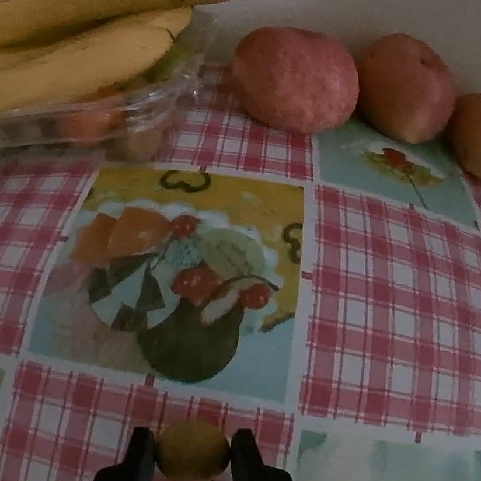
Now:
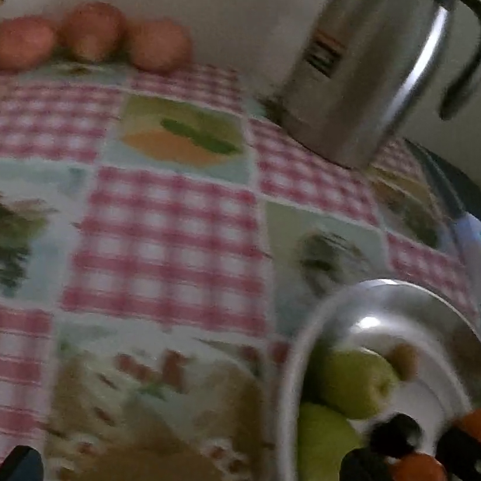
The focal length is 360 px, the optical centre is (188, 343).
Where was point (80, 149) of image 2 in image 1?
out of view
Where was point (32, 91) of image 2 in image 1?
[371, 218]
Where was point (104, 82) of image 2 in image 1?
[458, 214]
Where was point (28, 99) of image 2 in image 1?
[376, 246]
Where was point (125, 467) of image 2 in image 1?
out of view
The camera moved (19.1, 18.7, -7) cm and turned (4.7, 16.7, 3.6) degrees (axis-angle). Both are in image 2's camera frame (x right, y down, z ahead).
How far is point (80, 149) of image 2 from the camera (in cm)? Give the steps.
Match in image 1: out of view, so can't triangulate
Depth by eye ≈ 23.6 cm
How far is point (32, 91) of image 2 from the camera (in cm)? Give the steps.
Match in image 1: (371, 218)
Lens distortion: too large to triangulate
Depth by eye ≈ 25.9 cm
